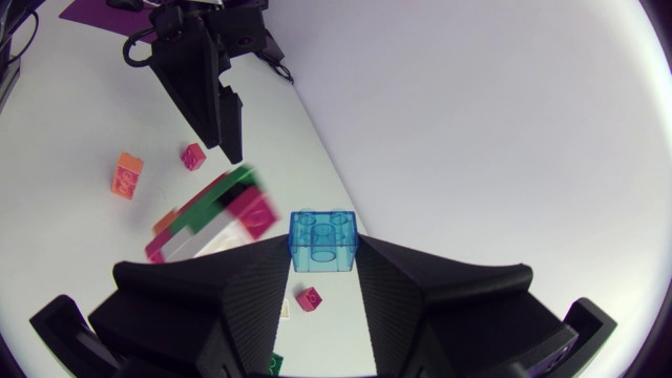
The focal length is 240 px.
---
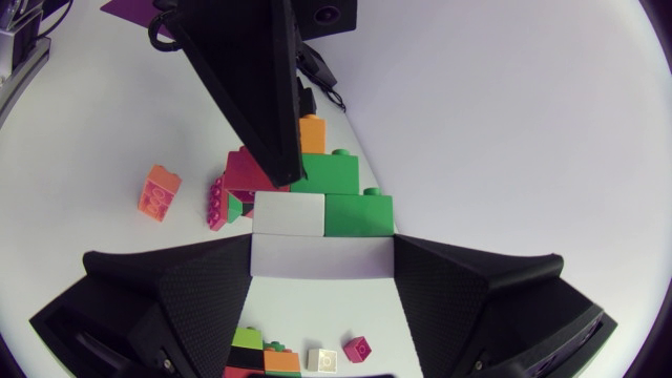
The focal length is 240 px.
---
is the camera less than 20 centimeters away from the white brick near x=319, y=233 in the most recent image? yes
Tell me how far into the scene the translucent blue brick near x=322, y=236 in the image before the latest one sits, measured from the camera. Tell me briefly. Approximately 10.2 centimeters.
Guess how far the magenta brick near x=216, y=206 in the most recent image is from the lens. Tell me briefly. Looks like 25.2 centimeters.
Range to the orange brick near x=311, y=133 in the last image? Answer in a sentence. Its depth is about 12.2 centimeters.
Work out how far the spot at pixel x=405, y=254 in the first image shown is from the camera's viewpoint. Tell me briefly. Depth: 6.9 centimeters.
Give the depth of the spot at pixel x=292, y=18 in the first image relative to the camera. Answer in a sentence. The spot at pixel x=292, y=18 in the first image sits about 101.1 centimeters away.
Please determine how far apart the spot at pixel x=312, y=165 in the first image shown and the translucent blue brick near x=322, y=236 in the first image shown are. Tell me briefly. ~57.8 centimeters
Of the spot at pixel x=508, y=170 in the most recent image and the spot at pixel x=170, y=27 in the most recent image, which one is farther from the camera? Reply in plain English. The spot at pixel x=508, y=170 in the most recent image, I'd say.
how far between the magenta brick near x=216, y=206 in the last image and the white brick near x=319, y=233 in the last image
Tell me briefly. Just about 18.8 centimeters.
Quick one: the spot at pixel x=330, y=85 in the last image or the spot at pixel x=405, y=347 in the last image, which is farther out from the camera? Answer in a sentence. It's the spot at pixel x=330, y=85 in the last image.
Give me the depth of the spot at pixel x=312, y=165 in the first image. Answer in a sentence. It's roughly 67.6 centimeters from the lens.
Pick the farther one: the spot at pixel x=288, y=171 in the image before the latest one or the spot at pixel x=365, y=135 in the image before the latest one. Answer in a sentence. The spot at pixel x=365, y=135 in the image before the latest one is further.
